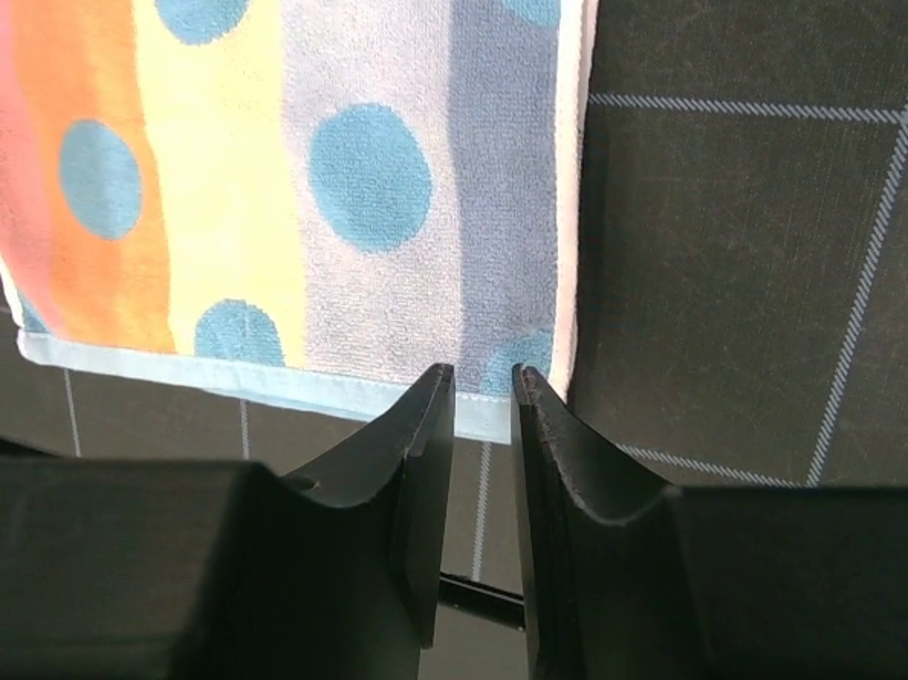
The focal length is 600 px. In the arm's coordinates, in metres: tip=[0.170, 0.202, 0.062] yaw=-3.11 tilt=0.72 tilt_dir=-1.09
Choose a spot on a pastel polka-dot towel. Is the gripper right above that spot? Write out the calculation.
Pastel polka-dot towel: pixel (291, 161)
Going straight down, the gripper lands at: (532, 339)
Offset right in the picture: about -0.085 m
Offset up in the picture: about 0.055 m
Picture right, in the arm's axes = (cos(yaw), sin(yaw)) = (cos(-3.11), sin(-3.11)) = (-1.000, -0.032)
Picture up, in the arm's axes = (-sin(yaw), cos(yaw)) = (0.032, -1.000)
Move = offset right * picture right + offset up * picture up = -0.085 * (-1.000, -0.032) + 0.055 * (0.032, -1.000) = (0.087, -0.052) m
Goal = tip + move = (0.170, 0.202) + (0.087, -0.052) = (0.257, 0.150) m
Distance to move = sqrt(0.087^2 + (-0.052)^2) = 0.101 m
Lined up (within 0.02 m)? 0.101 >= 0.02, so no
